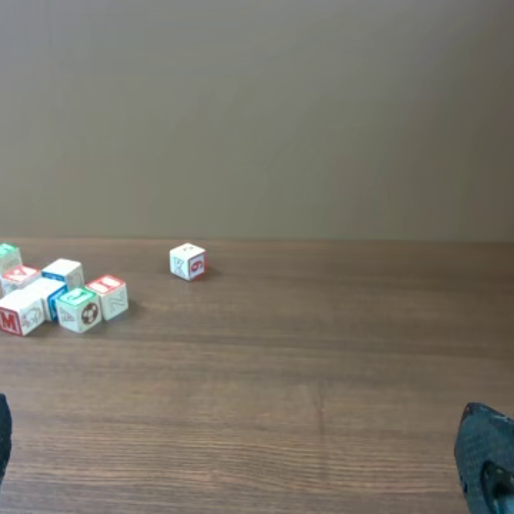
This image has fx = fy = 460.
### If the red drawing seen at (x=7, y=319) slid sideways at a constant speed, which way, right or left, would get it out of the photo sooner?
Left

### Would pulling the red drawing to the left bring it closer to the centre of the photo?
No

